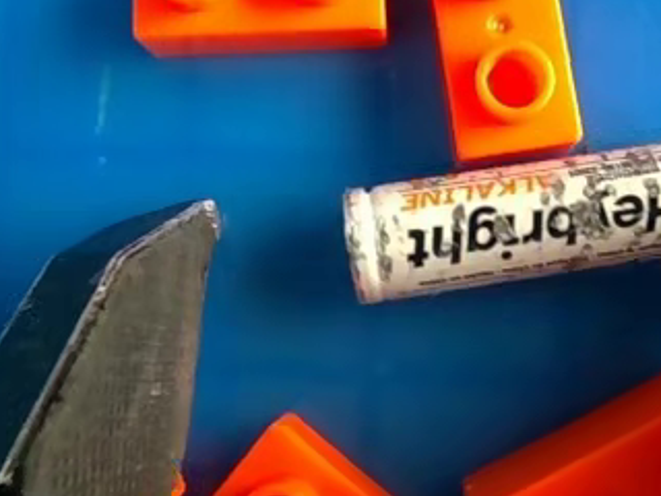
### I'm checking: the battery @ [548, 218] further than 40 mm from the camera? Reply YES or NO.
YES.

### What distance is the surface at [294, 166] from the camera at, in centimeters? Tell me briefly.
In this image, the depth of the surface at [294, 166] is roughly 10.5 cm.

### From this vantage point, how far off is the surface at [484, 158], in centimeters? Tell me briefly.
The surface at [484, 158] appears at a camera distance of 9.4 cm.

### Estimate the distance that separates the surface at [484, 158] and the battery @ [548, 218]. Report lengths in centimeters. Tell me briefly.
The actual distance between the surface at [484, 158] and the battery @ [548, 218] is close to 1.1 cm.

